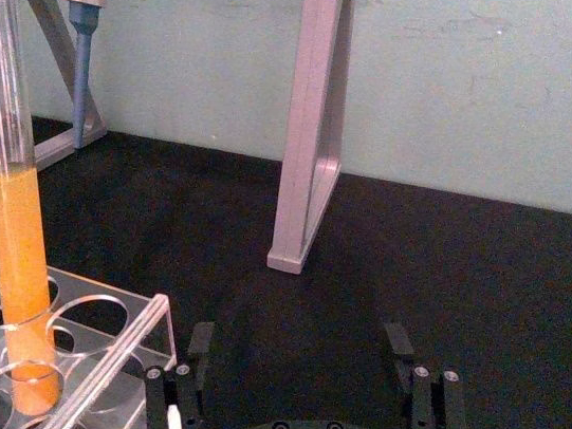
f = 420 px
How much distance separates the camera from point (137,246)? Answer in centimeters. 32.0 cm from the camera.
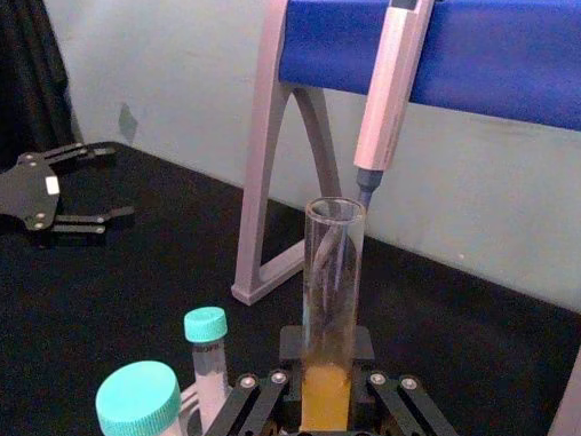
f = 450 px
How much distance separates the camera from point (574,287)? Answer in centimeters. 40.2 cm from the camera.
